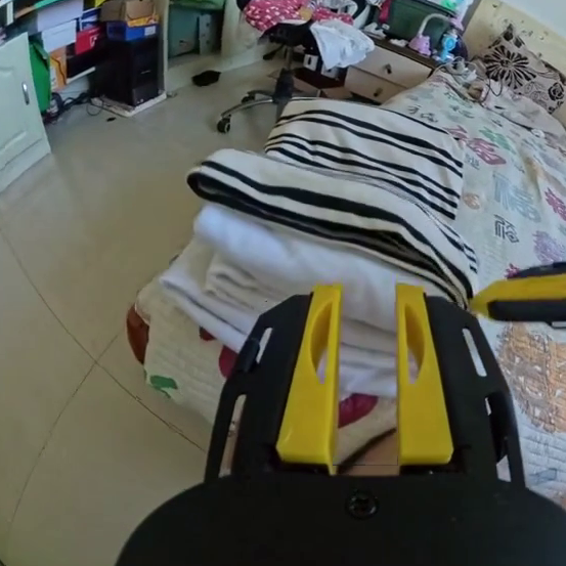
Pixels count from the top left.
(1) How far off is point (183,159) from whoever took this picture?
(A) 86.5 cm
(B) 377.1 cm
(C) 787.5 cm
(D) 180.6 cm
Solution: D
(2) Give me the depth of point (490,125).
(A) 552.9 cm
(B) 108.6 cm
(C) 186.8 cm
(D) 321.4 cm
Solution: B
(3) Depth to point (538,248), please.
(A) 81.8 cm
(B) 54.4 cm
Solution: B
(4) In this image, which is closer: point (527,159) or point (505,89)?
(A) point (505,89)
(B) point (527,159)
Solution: B
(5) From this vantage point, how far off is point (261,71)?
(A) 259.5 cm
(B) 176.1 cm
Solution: A
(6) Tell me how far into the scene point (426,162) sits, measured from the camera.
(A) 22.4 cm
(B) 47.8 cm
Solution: B
